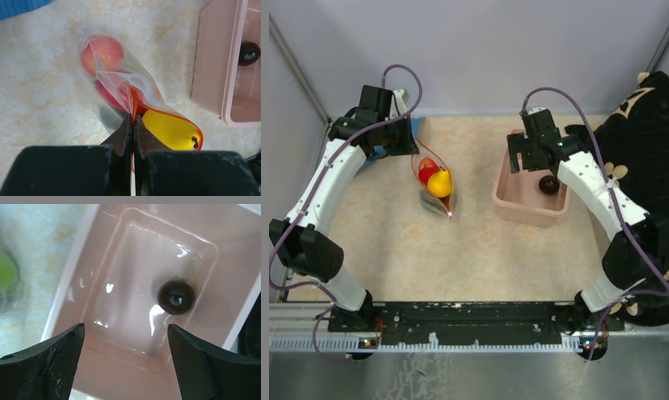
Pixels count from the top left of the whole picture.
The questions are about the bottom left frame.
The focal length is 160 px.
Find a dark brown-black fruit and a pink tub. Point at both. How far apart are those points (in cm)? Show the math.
Dark brown-black fruit: at (176, 297), depth ≈ 26.8 cm
Pink tub: at (122, 367), depth ≈ 28.4 cm
Difference in the image plane ≈ 15.4 cm
Depth difference = 28.4 - 26.8 = 1.6 cm
Distance = √(difference in the image plane² + depth difference²) = √(15.4² + 1.6²) = 15.5 cm
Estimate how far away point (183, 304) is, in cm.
26.9
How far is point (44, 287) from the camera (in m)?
0.321
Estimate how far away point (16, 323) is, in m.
0.331
